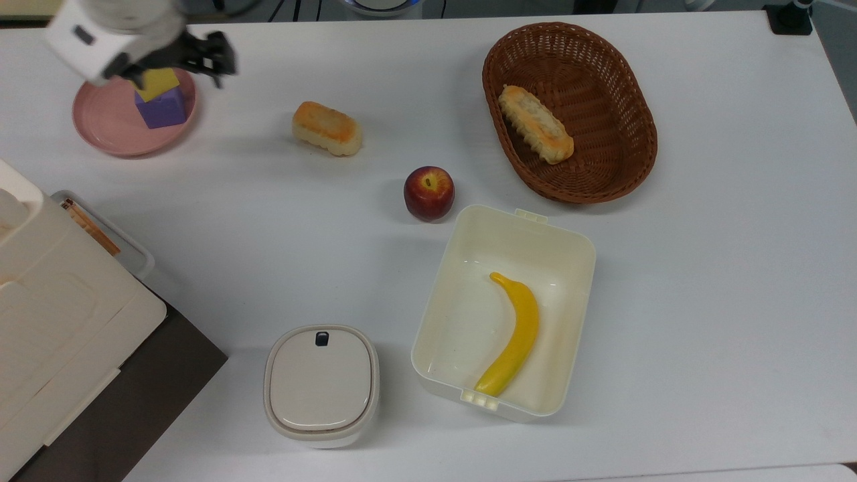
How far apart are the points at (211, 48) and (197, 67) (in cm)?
3.4
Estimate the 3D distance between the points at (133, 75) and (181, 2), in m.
0.166
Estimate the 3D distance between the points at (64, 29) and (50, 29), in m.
0.013
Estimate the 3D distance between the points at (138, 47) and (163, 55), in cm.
5.2
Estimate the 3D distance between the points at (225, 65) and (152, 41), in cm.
13.2
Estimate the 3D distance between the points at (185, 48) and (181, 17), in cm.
5.6
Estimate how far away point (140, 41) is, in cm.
55.4
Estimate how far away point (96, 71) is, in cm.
54.8
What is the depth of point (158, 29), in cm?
55.6
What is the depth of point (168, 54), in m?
0.615
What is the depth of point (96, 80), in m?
0.555
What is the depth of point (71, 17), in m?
0.542
